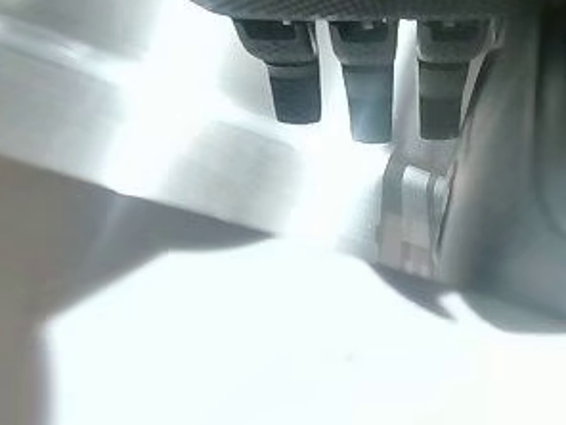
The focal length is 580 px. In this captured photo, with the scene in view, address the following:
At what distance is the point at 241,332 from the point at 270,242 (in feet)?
0.042

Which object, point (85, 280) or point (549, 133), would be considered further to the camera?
point (85, 280)

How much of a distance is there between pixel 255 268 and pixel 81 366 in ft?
0.066

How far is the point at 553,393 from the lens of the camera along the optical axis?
6.1cm

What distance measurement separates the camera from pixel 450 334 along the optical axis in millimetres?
64

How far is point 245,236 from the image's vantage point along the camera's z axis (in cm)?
7.9

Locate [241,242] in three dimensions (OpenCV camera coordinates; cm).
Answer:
(-0.5, 0.4, 7.9)

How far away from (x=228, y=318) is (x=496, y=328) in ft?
0.102

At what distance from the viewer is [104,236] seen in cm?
8.2

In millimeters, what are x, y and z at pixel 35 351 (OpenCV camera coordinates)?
(-24, 14, 69)

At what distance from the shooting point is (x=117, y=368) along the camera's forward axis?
6.7 cm

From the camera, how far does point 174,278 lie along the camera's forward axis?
0.251 ft

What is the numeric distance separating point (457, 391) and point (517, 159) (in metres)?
0.026

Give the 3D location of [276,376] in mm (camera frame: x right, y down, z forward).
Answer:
(0, 17, 62)

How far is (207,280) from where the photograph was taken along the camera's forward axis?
7.6 centimetres

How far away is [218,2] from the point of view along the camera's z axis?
78 millimetres

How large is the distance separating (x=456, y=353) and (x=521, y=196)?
0.019 meters

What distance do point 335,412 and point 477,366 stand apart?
17 mm

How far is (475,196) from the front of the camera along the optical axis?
2.92 inches
